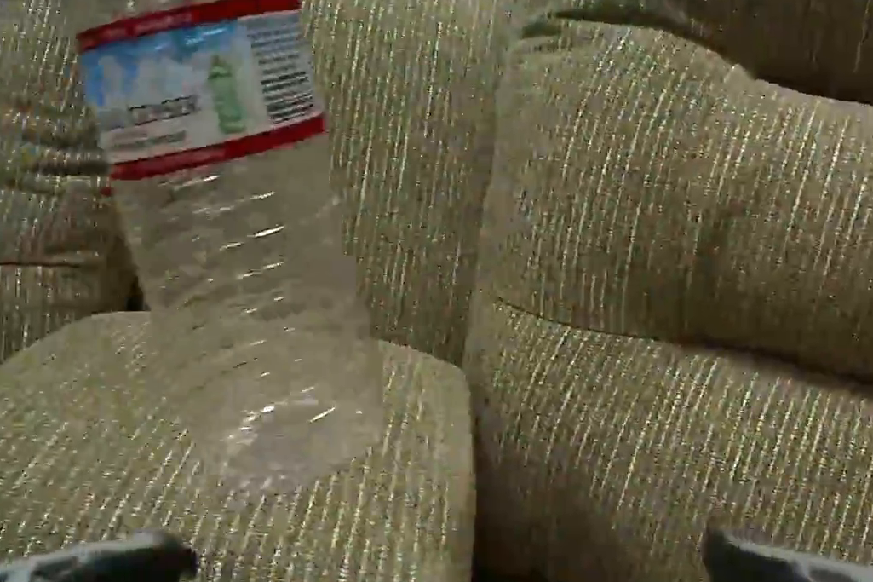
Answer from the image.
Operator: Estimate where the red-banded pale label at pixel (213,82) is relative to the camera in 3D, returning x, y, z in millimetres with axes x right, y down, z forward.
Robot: (-57, -61, 208)
